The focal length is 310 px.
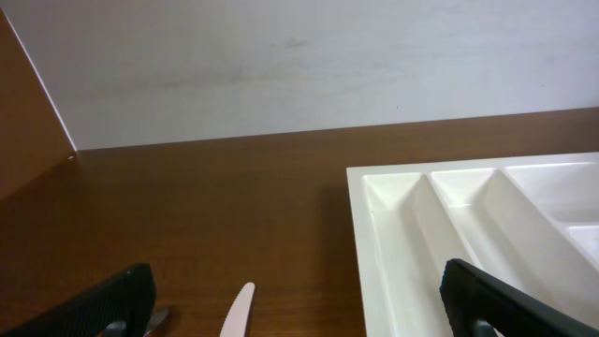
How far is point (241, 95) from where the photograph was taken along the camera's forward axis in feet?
1.937

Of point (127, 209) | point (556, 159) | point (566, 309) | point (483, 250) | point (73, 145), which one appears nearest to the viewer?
point (566, 309)

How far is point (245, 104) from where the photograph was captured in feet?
1.966

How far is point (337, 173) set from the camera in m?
0.466

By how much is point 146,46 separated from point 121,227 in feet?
1.112

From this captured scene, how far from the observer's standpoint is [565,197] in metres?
0.353

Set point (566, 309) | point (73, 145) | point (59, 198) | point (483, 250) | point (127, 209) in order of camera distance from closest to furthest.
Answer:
point (566, 309) → point (483, 250) → point (127, 209) → point (59, 198) → point (73, 145)

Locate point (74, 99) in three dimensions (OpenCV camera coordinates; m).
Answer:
(-0.455, -0.140, 0.604)

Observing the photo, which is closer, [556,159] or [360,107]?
[556,159]

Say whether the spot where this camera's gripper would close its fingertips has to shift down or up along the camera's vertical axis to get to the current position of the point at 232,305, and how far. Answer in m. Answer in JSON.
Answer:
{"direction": "down", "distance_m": 0.093}

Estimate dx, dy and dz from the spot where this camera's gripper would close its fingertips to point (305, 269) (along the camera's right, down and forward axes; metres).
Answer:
(0.006, 0.069, 0.217)

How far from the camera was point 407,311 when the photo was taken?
26.3 cm

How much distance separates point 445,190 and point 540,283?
129mm

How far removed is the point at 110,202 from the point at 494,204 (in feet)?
1.734

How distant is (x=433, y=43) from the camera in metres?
0.535

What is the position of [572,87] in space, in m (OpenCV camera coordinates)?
(0.505, -0.152, 0.559)

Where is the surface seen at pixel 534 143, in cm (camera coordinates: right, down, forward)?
(37.1, -4.1, 47.6)

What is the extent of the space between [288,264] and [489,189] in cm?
24.8

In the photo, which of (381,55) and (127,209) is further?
(381,55)

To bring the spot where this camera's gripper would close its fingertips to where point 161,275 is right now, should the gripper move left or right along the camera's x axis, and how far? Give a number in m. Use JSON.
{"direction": "left", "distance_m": 0.149}

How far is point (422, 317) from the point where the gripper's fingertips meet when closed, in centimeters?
21.3

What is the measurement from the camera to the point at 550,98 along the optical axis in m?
0.571

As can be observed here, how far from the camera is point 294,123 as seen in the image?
2.016 ft

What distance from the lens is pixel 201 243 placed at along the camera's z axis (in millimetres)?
362

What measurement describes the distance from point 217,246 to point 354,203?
166mm

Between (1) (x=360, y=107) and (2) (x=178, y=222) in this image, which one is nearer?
(2) (x=178, y=222)

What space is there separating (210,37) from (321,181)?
1.090 ft
